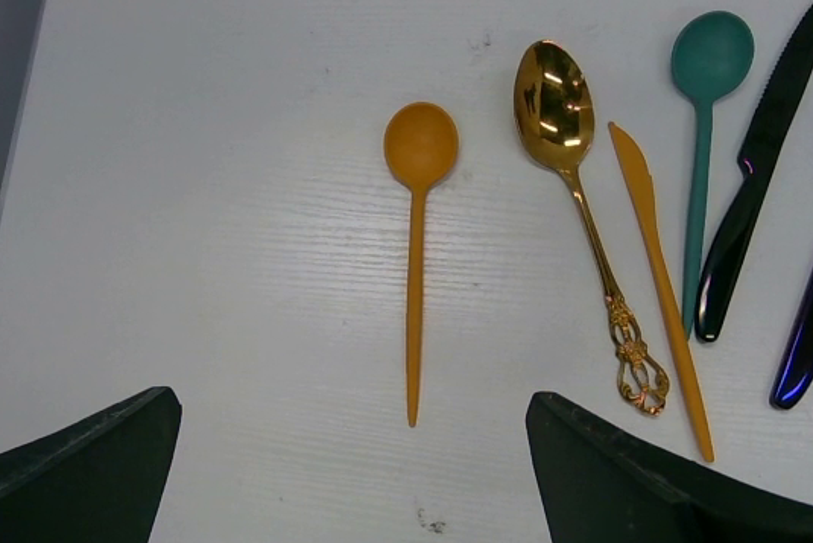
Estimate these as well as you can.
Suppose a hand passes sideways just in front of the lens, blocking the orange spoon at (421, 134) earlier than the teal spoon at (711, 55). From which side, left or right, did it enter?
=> left
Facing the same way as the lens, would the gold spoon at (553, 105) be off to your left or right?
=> right
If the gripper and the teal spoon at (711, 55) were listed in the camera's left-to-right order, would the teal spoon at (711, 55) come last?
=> yes
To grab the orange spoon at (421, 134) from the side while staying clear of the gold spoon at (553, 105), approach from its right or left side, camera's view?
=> left
